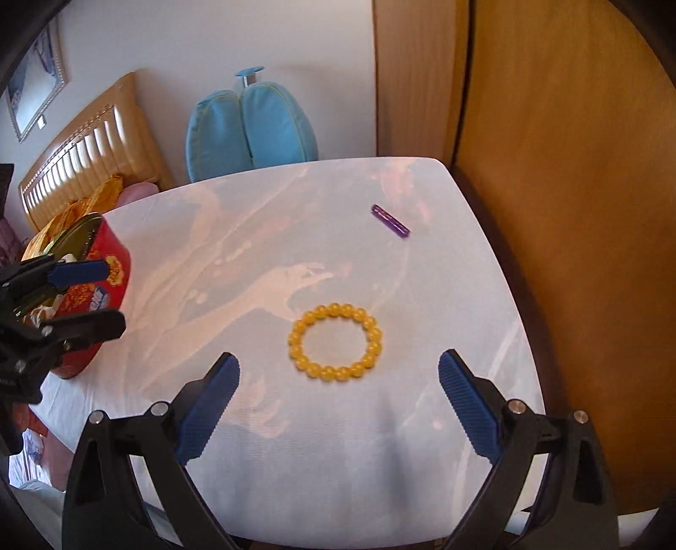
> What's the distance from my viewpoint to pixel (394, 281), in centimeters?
24.8 cm.
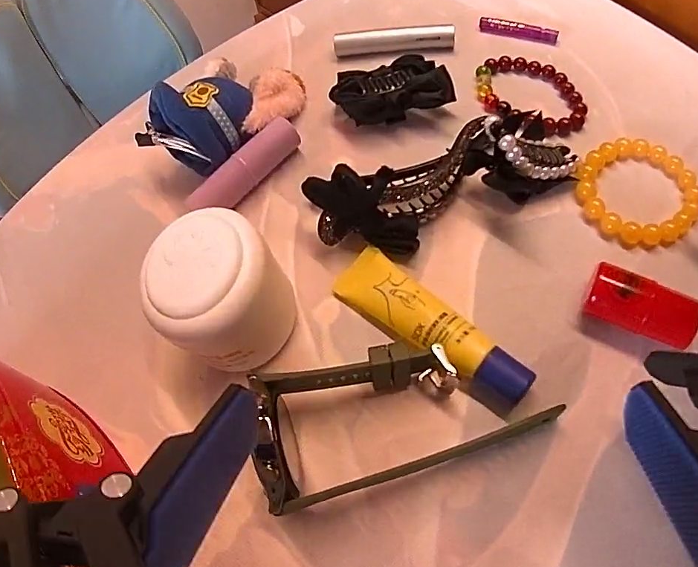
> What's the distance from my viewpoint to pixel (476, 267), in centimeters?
21.1 cm.
